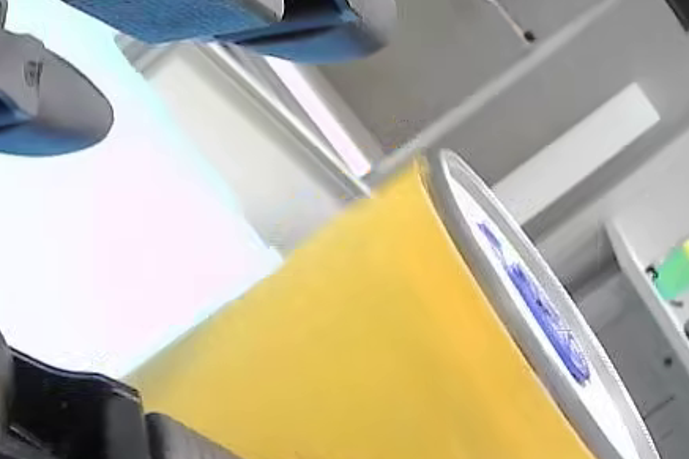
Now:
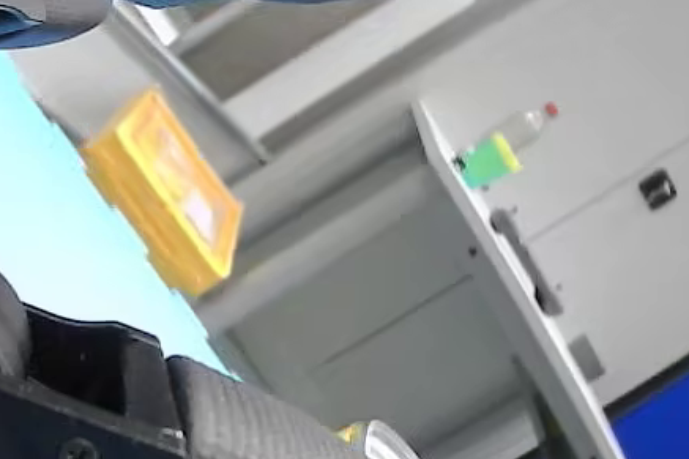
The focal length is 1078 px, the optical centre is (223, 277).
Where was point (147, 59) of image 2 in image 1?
[340, 190]
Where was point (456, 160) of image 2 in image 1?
[649, 268]
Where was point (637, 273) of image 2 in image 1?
out of view
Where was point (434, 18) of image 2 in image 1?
[622, 138]
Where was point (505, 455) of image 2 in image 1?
out of view
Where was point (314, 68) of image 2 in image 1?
[509, 198]
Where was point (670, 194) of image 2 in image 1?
out of view
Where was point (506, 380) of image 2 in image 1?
out of view
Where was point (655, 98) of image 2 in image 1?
out of view
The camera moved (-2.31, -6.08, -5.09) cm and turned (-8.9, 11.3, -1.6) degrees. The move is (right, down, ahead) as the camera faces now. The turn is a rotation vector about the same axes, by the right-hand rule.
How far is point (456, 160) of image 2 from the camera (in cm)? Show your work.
In image 1: (649, 268)
Lens distortion: too large to triangulate
Estimated depth ≈ 175.5 cm
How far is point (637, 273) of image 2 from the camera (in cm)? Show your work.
In image 1: out of view, so can't triangulate
Estimated depth ≈ 242.6 cm
